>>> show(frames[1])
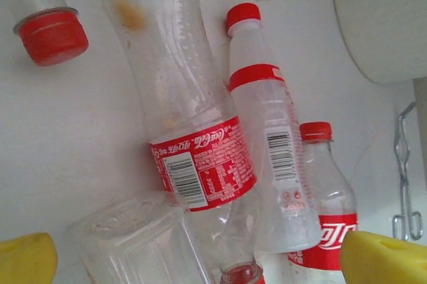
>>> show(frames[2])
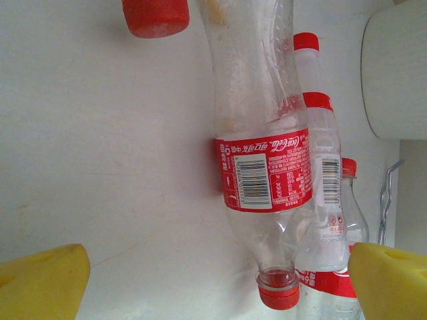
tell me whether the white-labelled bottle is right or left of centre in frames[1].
right
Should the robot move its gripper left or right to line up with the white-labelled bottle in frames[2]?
right
